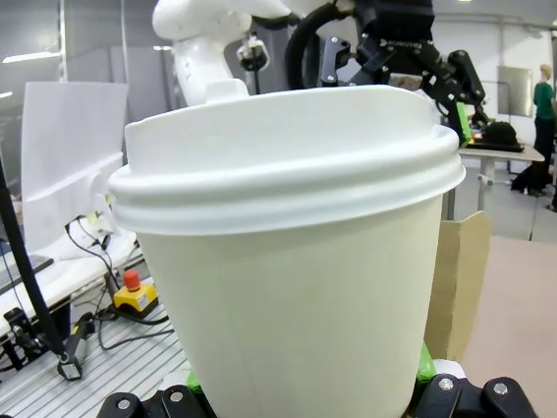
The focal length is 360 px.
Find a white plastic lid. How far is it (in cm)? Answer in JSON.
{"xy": [283, 159], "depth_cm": 5.7}
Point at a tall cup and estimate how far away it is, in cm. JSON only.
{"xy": [281, 211], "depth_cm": 5.6}
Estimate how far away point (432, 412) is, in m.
0.086
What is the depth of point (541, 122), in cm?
347.6
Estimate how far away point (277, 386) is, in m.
0.075
